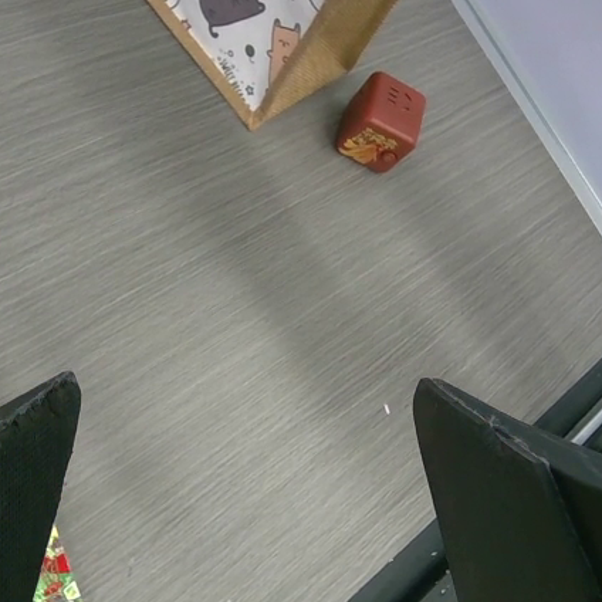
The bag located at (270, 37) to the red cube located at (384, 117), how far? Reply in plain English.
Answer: Straight line: 113 mm.
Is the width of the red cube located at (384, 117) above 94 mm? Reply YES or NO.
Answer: NO
